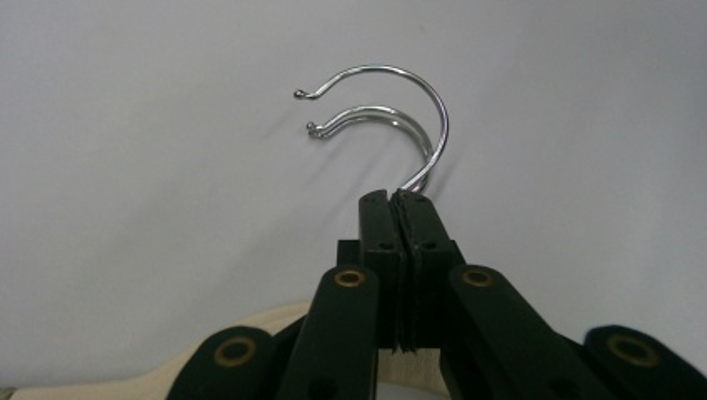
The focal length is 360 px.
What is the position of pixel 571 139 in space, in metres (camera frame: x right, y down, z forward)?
(0.097, -0.027, 0.159)

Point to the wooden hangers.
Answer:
(282, 317)

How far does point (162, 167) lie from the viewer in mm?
148

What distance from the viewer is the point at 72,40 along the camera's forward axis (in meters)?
0.175

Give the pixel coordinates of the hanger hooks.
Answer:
(392, 107)

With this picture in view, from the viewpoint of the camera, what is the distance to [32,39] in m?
0.174

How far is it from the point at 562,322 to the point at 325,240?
0.292 feet

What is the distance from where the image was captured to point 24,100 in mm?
159

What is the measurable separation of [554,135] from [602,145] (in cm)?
2.1

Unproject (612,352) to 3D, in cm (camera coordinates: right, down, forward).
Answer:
(4.1, 2.4, 5.7)

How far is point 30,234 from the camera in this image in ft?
0.441

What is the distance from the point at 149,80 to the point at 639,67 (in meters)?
0.237

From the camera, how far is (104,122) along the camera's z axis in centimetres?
15.6

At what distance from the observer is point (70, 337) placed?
0.393ft

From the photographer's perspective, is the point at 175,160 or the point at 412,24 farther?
the point at 412,24

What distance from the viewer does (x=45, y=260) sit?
13.0cm

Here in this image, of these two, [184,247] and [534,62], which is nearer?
[184,247]

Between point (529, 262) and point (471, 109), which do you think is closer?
point (529, 262)
